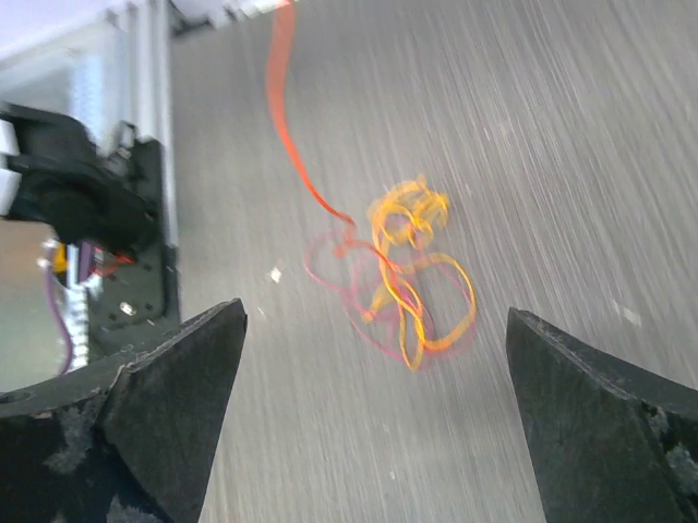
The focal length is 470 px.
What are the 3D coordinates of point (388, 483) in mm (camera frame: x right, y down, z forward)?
(31, 170, 358)

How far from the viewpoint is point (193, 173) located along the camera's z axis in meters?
0.50

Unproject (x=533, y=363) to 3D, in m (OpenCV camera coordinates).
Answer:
(0.049, 0.027, 0.120)

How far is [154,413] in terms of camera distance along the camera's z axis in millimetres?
95

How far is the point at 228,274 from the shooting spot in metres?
0.46

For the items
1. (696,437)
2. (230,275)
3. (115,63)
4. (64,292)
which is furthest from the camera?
(115,63)

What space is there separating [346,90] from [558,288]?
0.923 feet

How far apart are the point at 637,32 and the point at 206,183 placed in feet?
1.42

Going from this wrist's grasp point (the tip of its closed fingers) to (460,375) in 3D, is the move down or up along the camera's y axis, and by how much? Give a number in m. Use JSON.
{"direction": "down", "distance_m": 0.072}

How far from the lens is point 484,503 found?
0.33m

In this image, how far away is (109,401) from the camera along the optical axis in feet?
0.26

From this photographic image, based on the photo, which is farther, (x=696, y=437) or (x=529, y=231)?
(x=529, y=231)

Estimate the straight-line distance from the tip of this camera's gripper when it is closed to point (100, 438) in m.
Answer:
0.09

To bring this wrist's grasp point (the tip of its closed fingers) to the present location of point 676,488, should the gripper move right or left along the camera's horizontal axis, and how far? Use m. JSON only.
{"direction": "right", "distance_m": 0.038}

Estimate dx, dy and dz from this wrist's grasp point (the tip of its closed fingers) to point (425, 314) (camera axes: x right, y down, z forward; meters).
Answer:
(0.056, 0.026, 0.238)

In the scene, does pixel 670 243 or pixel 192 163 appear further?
pixel 192 163

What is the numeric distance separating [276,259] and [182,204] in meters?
0.13

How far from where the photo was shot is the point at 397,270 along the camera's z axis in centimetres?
40.5

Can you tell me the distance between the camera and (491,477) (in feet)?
1.11

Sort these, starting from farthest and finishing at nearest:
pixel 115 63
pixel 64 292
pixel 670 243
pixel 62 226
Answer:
pixel 115 63 → pixel 64 292 → pixel 62 226 → pixel 670 243

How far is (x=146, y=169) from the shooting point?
0.51 meters

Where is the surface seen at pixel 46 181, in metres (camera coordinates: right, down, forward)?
(-0.226, -0.060, 0.367)

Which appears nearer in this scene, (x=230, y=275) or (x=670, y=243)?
(x=670, y=243)

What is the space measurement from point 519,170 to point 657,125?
11.7 cm

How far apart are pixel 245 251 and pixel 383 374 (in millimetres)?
178

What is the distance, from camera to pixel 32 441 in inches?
2.49

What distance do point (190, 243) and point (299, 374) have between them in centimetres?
17.8
